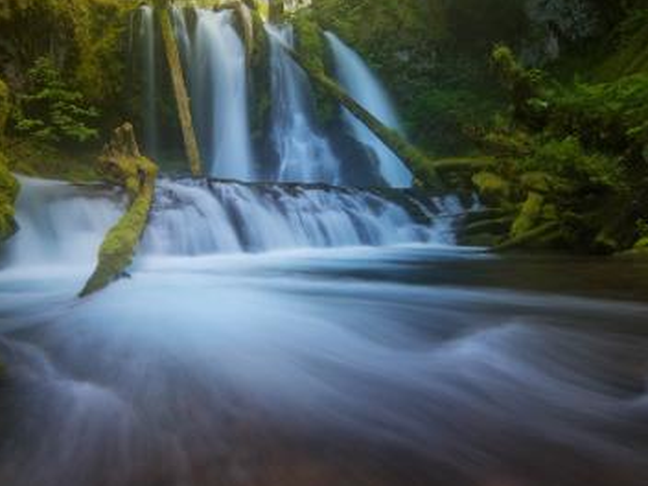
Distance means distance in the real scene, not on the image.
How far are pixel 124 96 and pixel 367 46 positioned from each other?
6.75 m

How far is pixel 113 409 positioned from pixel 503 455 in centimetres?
161

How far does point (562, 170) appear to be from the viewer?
810 cm

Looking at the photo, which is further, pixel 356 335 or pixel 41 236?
pixel 41 236

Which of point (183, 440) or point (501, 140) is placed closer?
point (183, 440)

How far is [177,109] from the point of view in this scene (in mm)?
13815

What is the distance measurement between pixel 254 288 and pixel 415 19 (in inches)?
484

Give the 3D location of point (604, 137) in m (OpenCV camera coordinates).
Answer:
(3.75, -1.43, 8.02)

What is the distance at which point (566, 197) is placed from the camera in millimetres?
8007

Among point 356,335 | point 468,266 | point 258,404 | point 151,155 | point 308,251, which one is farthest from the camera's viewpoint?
point 151,155

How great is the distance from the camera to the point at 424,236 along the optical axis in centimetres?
1040

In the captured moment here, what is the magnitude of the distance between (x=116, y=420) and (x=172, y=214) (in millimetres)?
6515

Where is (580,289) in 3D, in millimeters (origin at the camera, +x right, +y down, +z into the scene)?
(2238, 398, 5320)

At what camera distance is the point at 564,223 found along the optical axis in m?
7.88

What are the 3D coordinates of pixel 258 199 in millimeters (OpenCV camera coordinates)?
(-1103, -736, 9875)

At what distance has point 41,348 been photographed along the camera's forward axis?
3591 mm

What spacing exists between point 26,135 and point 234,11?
258 inches

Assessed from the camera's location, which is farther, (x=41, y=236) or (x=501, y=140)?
(x=501, y=140)

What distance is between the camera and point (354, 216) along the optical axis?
1033 cm

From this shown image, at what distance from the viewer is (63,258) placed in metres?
7.51

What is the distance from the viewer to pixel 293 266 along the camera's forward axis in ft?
25.2

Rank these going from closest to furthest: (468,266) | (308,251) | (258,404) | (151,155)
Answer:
(258,404)
(468,266)
(308,251)
(151,155)

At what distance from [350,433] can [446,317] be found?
7.75ft
